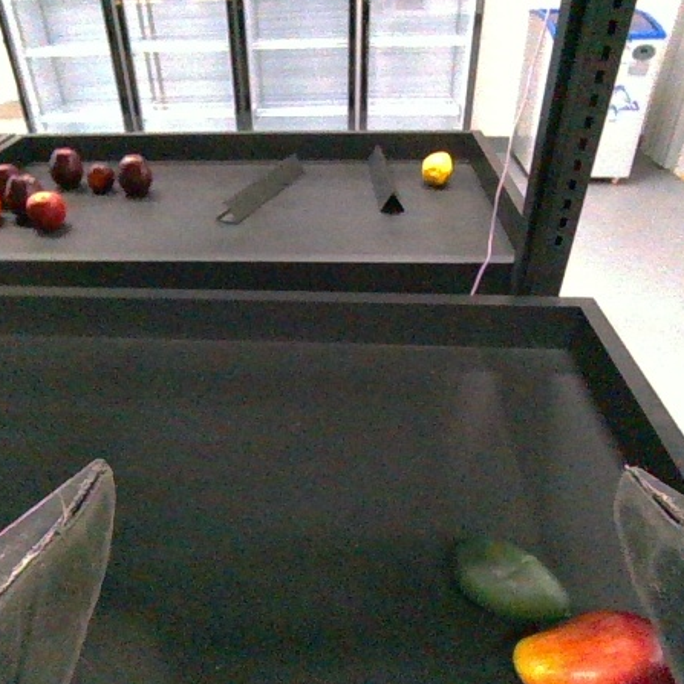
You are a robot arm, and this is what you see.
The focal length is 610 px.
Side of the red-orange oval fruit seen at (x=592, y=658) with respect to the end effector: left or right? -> Right.
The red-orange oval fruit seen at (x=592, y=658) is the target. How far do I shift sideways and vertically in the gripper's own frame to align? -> 19.0 cm to the right; 33.6 cm down.
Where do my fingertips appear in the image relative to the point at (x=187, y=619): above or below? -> Above.
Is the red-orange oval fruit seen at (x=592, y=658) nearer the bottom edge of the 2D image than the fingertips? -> Yes.
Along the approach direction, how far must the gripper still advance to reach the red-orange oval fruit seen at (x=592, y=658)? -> 18.7 cm.
